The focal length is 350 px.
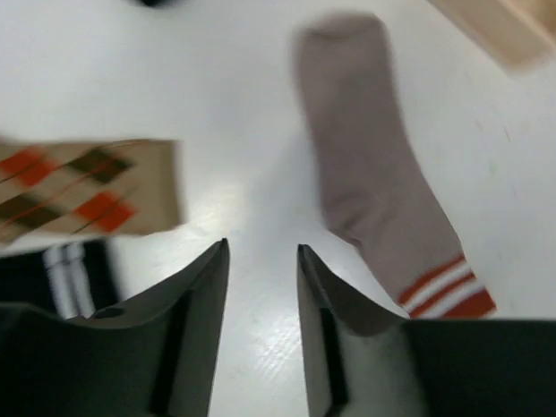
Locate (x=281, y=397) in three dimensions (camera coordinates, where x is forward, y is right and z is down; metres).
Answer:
(0.321, 0.003, 0.175)

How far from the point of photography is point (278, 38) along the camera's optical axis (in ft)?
0.967

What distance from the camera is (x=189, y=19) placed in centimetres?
29.1

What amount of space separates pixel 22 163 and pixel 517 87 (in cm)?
42.7

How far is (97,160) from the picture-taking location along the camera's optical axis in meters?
0.286

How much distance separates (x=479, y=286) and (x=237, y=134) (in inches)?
10.09

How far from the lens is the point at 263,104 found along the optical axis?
299 millimetres

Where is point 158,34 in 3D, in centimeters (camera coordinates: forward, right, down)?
(29.1, -10.0, -14.6)

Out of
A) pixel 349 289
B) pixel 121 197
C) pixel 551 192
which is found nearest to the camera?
pixel 349 289

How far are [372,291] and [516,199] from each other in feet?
0.502

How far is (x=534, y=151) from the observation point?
0.309 meters

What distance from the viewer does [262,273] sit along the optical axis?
31.0 centimetres

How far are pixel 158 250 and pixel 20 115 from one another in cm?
16.2

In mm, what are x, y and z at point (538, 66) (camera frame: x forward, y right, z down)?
(303, 227, -124)

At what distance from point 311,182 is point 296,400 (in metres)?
0.201

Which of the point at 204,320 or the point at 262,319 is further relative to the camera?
the point at 262,319

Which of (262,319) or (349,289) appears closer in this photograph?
(349,289)

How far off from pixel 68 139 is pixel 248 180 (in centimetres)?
15.7

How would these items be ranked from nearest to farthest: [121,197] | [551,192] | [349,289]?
[349,289], [121,197], [551,192]

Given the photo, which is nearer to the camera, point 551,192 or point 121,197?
point 121,197

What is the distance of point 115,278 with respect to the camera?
12.04 inches

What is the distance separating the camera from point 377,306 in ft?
0.276

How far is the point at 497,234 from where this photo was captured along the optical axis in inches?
12.38
